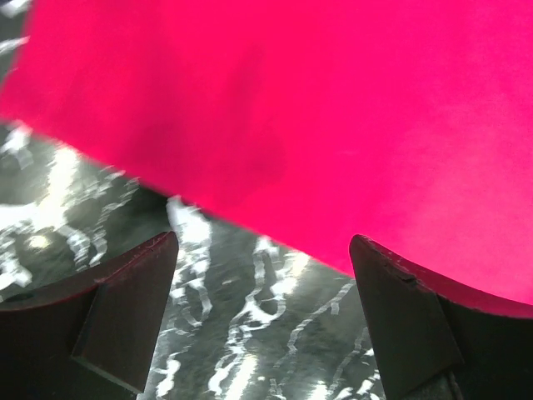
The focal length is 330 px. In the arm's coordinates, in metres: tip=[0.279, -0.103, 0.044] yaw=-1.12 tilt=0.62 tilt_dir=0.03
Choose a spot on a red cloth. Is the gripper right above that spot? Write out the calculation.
Red cloth: at (321, 122)
Going straight down, the gripper lands at: (246, 218)
Gap right in the image ≈ 0.041 m
Gap up in the image ≈ 0.051 m
Image right, in the arm's axes = (cos(yaw), sin(yaw)) = (cos(-1.12), sin(-1.12)) = (0.436, -0.900)
Image up, in the arm's axes = (-sin(yaw), cos(yaw)) = (0.900, 0.436)
Move = gap right * image right + gap up * image up = 0.041 * (0.436, -0.900) + 0.051 * (0.900, 0.436) = (0.064, -0.015) m
New position = tip + move = (0.279, -0.103) + (0.064, -0.015) = (0.343, -0.118) m
Length of the move = sqrt(0.064^2 + (-0.015)^2) = 0.066 m
Lined up (within 0.02 m)? 0.066 >= 0.02, so no
